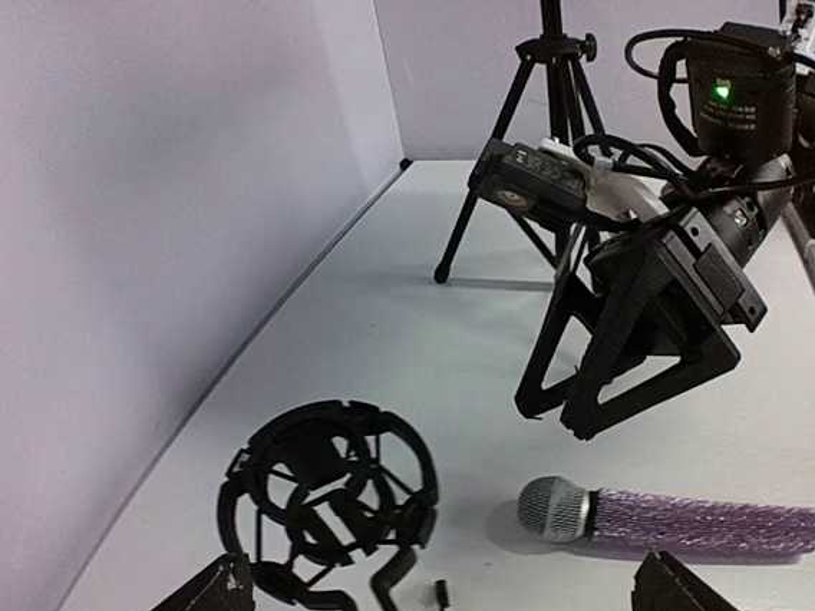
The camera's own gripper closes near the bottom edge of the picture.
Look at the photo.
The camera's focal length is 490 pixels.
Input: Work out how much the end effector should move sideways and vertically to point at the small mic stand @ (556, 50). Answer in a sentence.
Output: In the wrist camera view, aligning the jaws with the small mic stand @ (556, 50) takes a move of 9.9 centimeters to the right and 15.8 centimeters up.
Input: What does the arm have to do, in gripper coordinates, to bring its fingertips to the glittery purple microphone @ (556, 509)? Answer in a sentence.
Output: You'd move 7.8 centimeters to the right, 16.5 centimeters down and 18.3 centimeters forward.
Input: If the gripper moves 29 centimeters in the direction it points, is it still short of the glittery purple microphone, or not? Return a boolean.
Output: False
